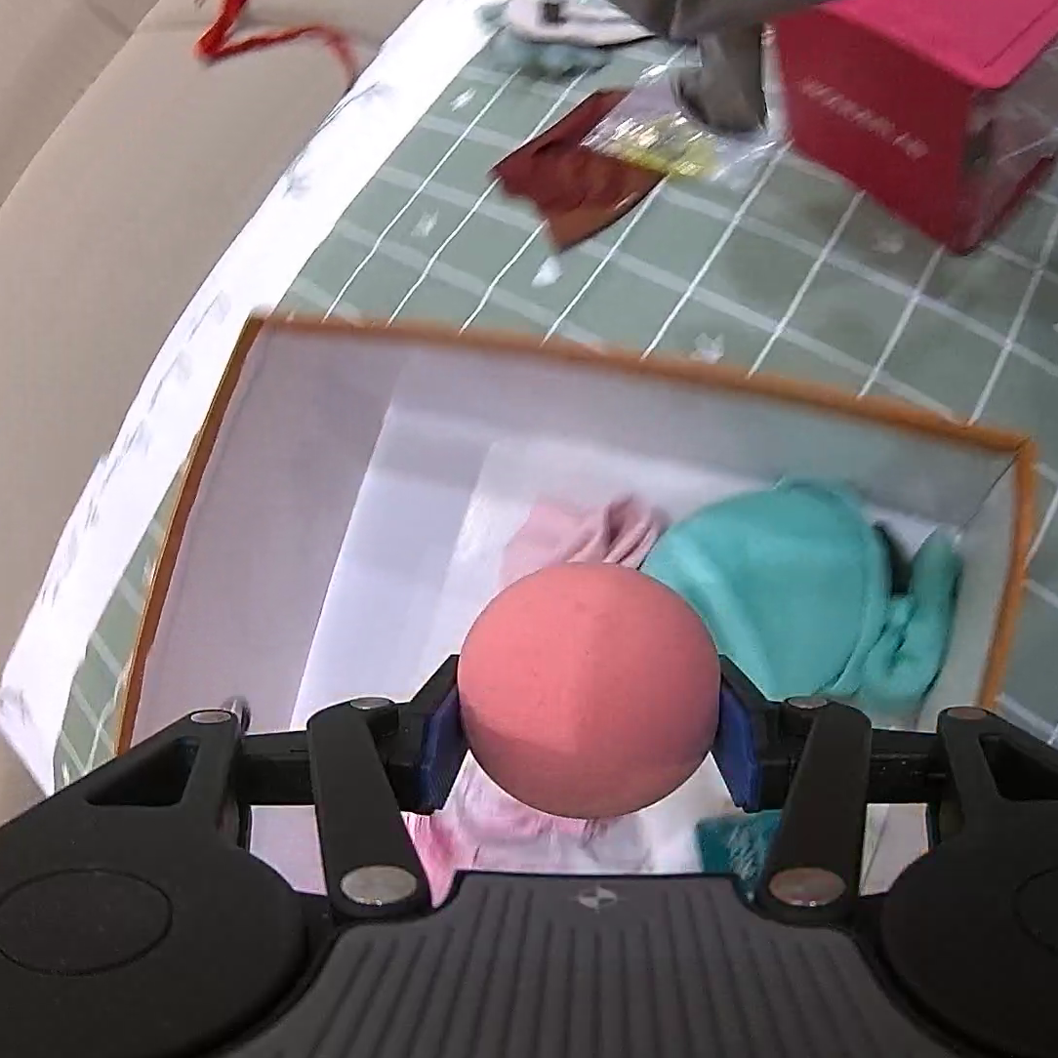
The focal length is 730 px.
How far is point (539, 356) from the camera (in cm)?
23.5
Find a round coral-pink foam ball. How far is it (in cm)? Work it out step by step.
Location: (590, 670)
Edges: (459, 691), (718, 691)
Apparent size = 718 - 459 = 259 px
Actual size ≈ 4.6 cm
Distance = focal length * actual size / apparent size = 730 * 4.6 / 259 = 13.0 cm
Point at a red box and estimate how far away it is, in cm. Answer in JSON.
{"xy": [931, 89], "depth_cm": 22.5}
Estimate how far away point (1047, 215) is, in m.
0.297
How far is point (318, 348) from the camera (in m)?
0.295
